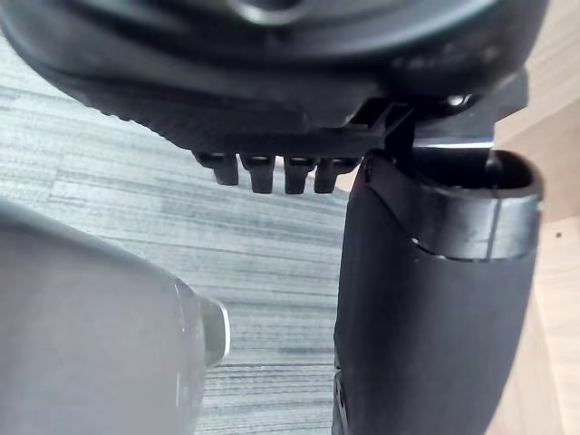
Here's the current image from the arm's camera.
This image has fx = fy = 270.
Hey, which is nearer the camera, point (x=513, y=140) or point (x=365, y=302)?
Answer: Point (x=365, y=302), I think.
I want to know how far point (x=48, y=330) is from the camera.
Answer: The depth is 8.4 centimetres.
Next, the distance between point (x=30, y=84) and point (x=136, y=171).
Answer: About 23.7 centimetres.
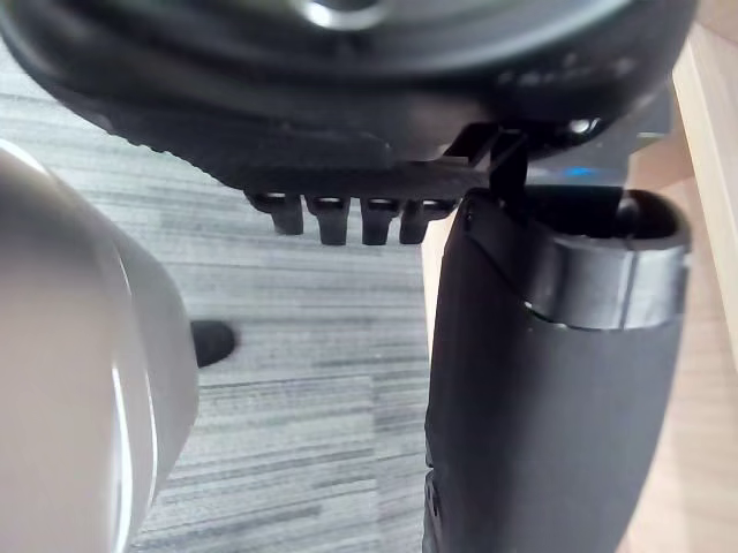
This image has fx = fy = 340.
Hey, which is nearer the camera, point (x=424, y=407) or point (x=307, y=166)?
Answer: Point (x=307, y=166), I think.
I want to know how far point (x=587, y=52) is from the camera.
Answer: The depth is 3.8 centimetres.
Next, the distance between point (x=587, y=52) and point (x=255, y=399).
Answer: About 56.2 centimetres.
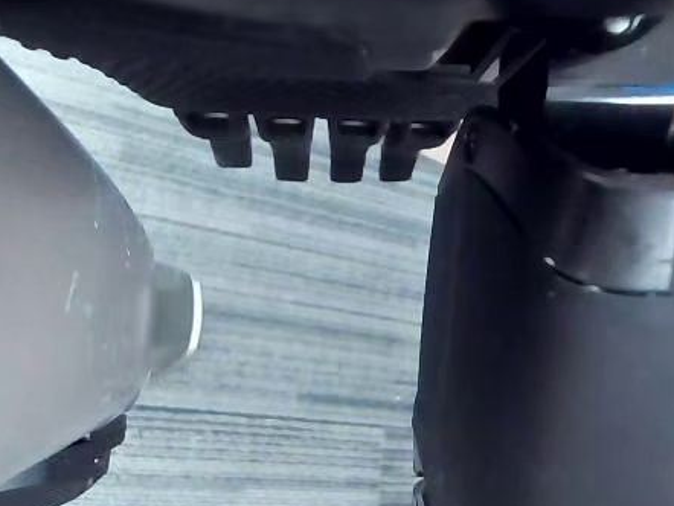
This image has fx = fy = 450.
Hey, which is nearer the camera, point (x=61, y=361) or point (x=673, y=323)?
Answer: Point (x=673, y=323), I think.
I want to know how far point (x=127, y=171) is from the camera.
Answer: The depth is 48.5 centimetres.
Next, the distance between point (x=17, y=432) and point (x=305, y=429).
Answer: About 41.9 centimetres.
